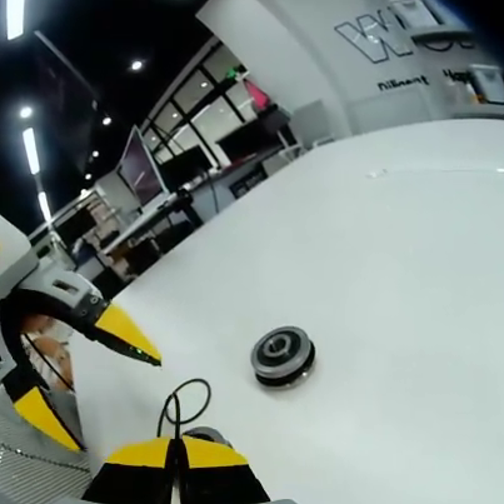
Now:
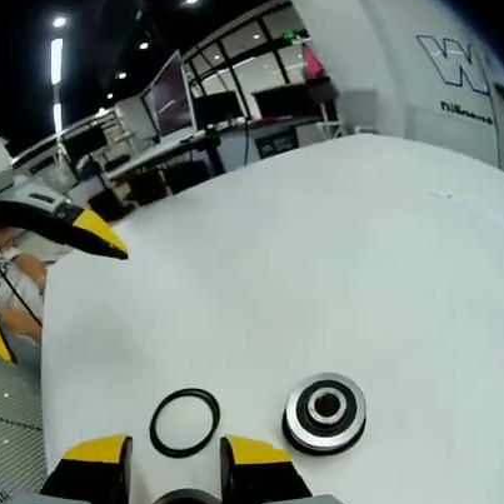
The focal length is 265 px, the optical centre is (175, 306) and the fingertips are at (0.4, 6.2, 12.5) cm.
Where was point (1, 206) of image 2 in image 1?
[28, 296]
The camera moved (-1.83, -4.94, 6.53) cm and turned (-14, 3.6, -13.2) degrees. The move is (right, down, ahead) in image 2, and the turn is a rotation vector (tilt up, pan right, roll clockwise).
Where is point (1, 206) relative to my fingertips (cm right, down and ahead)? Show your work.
Match in image 1: (28, 296)
Lens distortion: too large to triangulate
Depth by eye ≈ 16.4 cm
Right of the camera ≈ -13.6 cm
Down from the camera ≈ -7.8 cm
Offset = (right, down, depth) − fingertips = (-13.6, -7.8, 16.4) − (0.4, 6.2, 12.5) = (-14.0, -14.0, 3.9) cm
Would closing now pinch that exact spot? no
